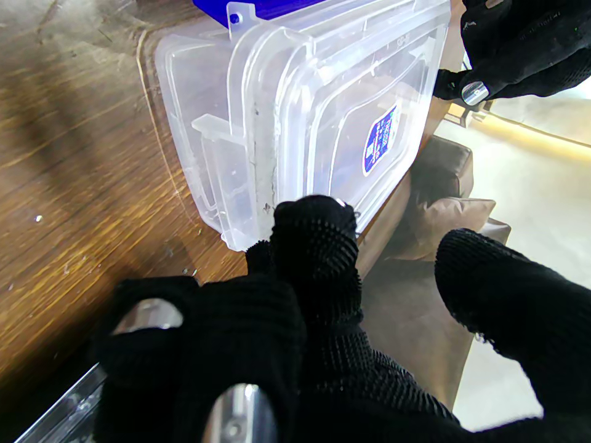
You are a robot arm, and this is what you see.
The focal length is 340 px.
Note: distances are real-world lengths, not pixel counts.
measured distance the spot at (x=82, y=376) to the spot at (x=141, y=35): 15.1 centimetres.
the spot at (x=120, y=96) distance from lens: 14.7 centimetres.
depth of the spot at (x=82, y=376): 14.8 centimetres.
the spot at (x=521, y=55) distance from viewpoint: 20.1 centimetres.
